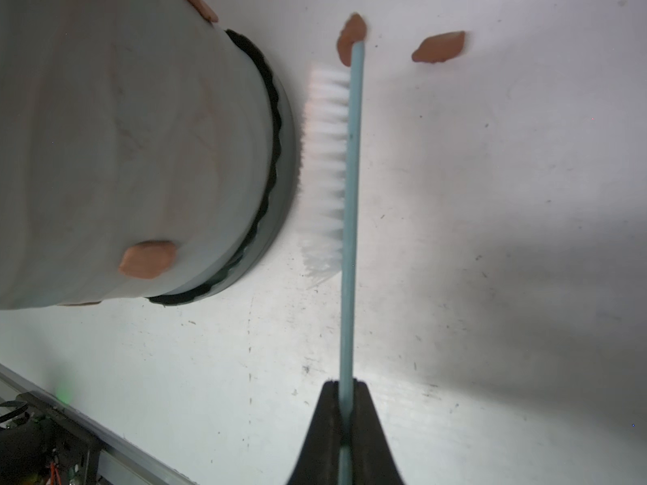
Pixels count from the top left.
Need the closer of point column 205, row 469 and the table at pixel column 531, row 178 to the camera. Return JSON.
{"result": "table at pixel column 531, row 178"}
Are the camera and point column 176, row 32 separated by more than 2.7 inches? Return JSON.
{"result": true}
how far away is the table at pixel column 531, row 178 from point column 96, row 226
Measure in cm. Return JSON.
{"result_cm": 20.5}
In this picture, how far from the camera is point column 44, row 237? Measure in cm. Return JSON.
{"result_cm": 10.5}
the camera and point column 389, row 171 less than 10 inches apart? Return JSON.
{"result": true}
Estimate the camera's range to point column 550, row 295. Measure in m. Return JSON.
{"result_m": 0.128}
